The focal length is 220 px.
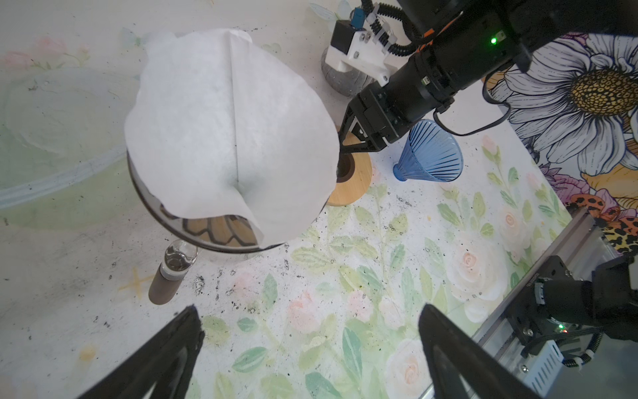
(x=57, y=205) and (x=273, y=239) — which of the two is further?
(x=57, y=205)

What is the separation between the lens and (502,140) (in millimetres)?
523

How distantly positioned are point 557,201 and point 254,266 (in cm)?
68.0

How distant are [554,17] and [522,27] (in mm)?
17

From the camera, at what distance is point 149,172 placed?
9.6cm

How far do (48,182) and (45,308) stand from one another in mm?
119

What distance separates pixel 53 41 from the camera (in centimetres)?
28.5

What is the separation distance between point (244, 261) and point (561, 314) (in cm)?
50.9

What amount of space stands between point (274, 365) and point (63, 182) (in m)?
0.297

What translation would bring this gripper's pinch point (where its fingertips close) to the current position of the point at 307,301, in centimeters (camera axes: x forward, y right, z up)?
(18.8, -0.4, -7.8)

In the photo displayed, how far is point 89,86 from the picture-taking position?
28.1cm

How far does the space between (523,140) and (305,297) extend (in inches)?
27.82

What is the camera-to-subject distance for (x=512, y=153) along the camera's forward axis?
1.701 ft

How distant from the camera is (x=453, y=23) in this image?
0.199 metres

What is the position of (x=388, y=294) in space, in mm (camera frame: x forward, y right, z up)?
(318, 109, -135)

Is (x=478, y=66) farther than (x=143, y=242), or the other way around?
(x=143, y=242)

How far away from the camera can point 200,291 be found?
251 mm

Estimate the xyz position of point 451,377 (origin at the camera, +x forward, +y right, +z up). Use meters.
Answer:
(0.080, 0.050, -0.062)

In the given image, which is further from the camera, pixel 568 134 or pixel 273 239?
pixel 568 134

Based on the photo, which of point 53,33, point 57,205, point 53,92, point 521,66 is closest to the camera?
point 521,66

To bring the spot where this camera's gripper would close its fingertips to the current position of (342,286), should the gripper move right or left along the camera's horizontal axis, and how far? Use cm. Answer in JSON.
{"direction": "right", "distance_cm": 4.2}

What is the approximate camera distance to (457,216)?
40.4 centimetres

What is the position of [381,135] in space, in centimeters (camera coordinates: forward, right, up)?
(26.5, 8.3, 6.3)

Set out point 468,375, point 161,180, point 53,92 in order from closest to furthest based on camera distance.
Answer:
1. point 468,375
2. point 161,180
3. point 53,92

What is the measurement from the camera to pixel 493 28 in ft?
0.588

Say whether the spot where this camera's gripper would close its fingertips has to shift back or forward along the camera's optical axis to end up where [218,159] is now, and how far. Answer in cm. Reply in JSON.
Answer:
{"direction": "forward", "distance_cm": 7.0}

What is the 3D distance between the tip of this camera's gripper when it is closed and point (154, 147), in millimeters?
102
